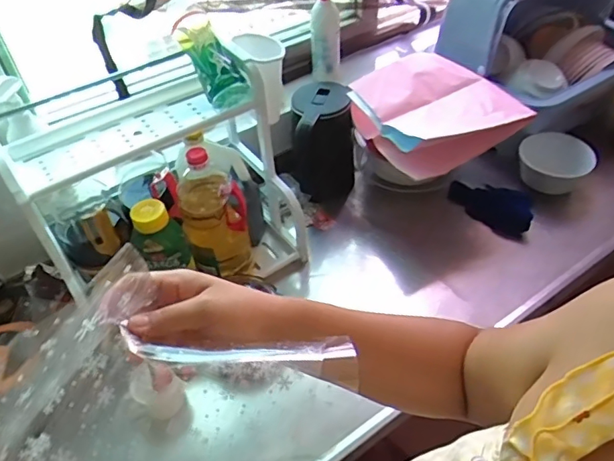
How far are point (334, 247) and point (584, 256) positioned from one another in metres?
0.468

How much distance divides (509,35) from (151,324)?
1109mm

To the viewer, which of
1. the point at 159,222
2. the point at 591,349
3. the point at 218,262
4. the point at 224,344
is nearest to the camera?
the point at 591,349

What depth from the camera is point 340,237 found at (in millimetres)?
1045

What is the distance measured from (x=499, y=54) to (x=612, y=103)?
304 mm

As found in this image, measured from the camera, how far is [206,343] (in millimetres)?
406

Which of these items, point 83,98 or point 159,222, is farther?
point 83,98

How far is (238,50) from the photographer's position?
32.17 inches

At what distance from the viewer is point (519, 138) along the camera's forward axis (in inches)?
43.66

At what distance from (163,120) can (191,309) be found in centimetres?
50.7

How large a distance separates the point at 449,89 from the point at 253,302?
30.02 inches

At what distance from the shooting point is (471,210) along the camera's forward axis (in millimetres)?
1067

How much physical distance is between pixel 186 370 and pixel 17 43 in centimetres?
84.8

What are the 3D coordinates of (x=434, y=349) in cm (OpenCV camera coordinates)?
(11.9, 11.1, 48.4)

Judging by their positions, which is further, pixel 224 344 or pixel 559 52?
pixel 559 52

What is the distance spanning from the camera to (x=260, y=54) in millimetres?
870

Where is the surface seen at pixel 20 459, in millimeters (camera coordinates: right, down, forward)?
(-189, 152, 342)

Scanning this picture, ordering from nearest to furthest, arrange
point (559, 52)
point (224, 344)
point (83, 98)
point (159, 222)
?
1. point (224, 344)
2. point (159, 222)
3. point (83, 98)
4. point (559, 52)

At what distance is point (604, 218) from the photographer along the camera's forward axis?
1043mm

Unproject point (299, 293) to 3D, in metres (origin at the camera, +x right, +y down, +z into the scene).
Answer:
(-0.015, 0.135, 1.104)

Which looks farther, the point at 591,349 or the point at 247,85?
the point at 247,85

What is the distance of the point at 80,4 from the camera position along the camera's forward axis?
2.798 ft

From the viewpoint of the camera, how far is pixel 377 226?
3.541ft
